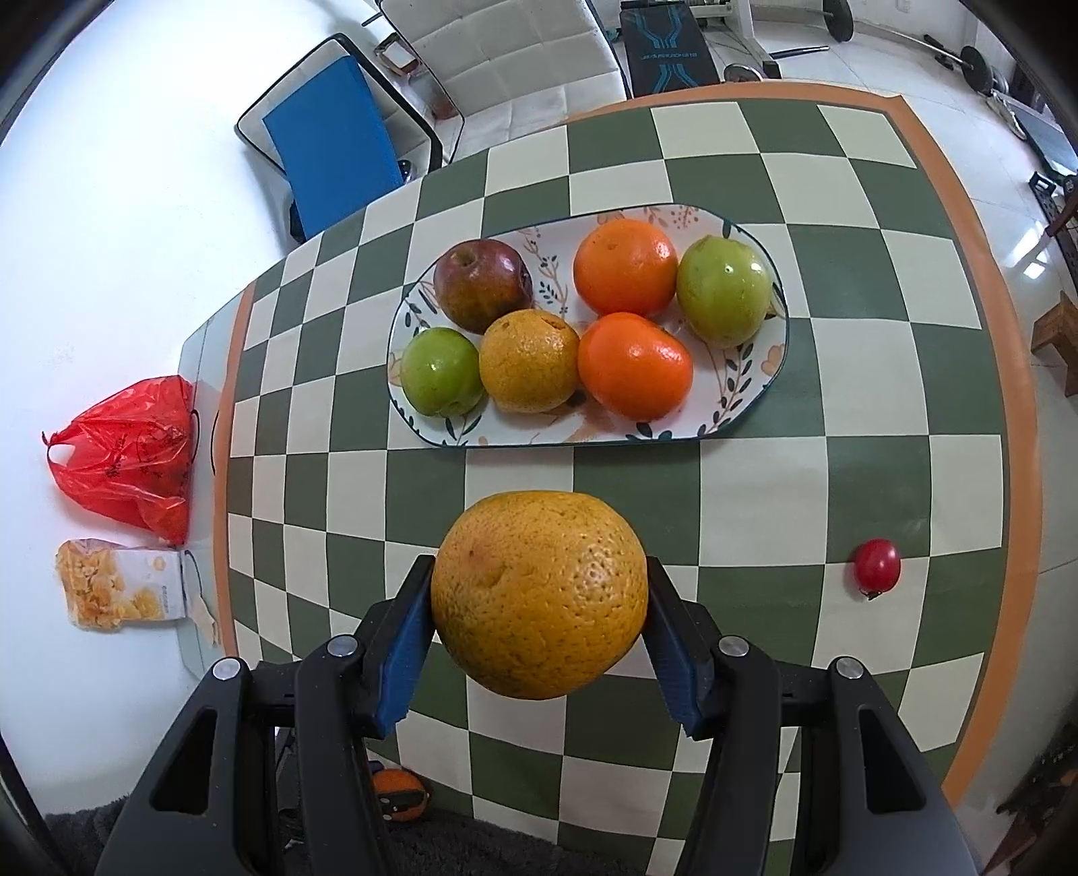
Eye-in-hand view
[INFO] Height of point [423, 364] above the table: 6 centimetres.
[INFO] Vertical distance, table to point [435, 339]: 6 centimetres.
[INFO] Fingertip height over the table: 13 centimetres.
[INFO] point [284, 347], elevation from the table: 0 centimetres.
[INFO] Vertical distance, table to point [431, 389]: 5 centimetres.
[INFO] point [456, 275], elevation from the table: 6 centimetres.
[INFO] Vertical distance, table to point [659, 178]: 0 centimetres.
